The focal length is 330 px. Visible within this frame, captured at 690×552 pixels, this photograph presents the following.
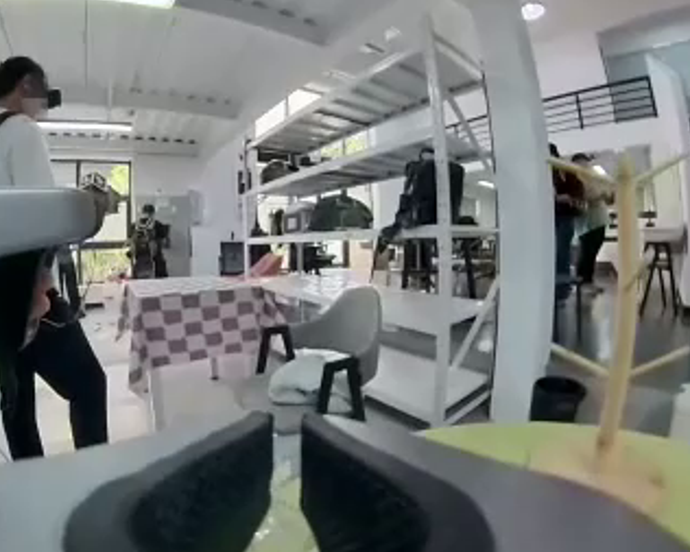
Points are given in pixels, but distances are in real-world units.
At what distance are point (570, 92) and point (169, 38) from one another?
25.609ft

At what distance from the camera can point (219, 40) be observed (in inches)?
101.68

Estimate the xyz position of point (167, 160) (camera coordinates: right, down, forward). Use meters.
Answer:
(-3.000, -1.975, 4.875)

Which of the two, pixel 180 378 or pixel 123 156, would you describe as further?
pixel 123 156

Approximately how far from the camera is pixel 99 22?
1.87 metres

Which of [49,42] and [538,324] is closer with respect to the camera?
[538,324]

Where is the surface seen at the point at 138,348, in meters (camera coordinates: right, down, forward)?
(-0.911, 0.341, 1.287)

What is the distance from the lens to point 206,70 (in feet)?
10.06

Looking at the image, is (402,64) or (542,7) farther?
(542,7)

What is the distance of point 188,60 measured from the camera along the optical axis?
2788 millimetres

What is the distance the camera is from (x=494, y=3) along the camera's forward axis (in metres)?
1.48

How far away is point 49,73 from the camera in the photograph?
2.29 metres

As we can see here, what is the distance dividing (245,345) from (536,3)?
26.722 ft

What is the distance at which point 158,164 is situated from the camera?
479.4 cm

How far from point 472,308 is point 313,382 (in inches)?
41.88

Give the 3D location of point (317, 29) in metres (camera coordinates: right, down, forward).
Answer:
(-0.179, -2.249, 2.550)

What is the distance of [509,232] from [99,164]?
5731mm

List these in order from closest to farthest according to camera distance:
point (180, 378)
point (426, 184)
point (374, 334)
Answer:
point (374, 334)
point (426, 184)
point (180, 378)

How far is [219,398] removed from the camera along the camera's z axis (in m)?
2.10

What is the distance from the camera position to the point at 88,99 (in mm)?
2848

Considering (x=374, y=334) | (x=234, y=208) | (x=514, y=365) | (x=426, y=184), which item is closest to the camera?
(x=374, y=334)

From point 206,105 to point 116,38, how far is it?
66.36 inches

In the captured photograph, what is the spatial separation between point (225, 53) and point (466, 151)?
2.70m
